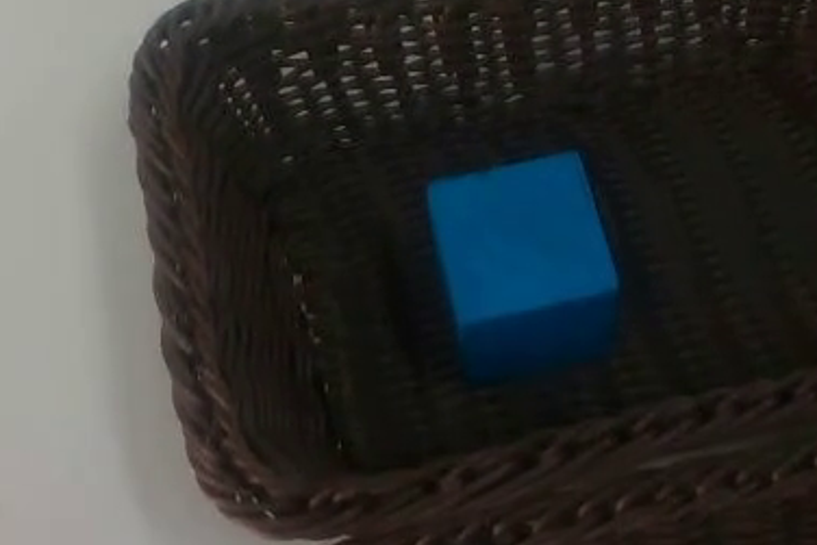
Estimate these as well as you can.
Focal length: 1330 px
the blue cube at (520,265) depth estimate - 39.5 cm
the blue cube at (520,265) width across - 5.2 cm
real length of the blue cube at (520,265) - 7.3 cm
